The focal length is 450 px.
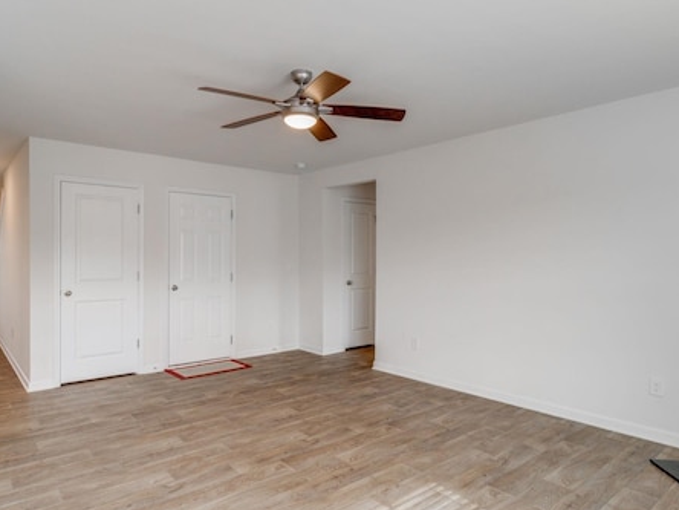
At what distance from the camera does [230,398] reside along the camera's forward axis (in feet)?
13.1

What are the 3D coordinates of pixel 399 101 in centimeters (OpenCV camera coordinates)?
(43, -110, 333)

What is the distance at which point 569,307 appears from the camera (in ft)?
12.0

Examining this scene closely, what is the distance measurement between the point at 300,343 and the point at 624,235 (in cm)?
406

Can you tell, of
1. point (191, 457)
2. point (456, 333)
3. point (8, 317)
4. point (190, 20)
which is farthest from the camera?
point (8, 317)

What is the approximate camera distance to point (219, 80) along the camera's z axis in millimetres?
2905

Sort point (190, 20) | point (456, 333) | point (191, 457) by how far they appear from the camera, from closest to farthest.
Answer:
point (190, 20), point (191, 457), point (456, 333)

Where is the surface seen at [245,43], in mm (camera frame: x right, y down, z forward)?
(-507, -1126, 2424)

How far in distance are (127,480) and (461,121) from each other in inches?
139

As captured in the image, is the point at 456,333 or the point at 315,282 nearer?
the point at 456,333

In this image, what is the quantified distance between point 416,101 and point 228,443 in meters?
2.74

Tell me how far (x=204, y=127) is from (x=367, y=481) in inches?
122

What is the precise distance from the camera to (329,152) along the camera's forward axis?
4865 millimetres

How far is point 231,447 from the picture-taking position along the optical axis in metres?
2.93

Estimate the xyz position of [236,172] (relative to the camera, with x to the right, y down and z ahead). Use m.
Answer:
(-1.30, -1.03, 5.62)

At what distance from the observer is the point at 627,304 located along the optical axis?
3351 mm

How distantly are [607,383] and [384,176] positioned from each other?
286 centimetres

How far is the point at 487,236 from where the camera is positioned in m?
4.16

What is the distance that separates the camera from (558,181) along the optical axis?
3711 mm

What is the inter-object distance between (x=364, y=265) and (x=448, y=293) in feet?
6.52

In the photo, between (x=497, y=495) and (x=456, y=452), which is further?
(x=456, y=452)

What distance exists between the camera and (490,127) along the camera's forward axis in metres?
4.04

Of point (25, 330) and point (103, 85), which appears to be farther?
point (25, 330)
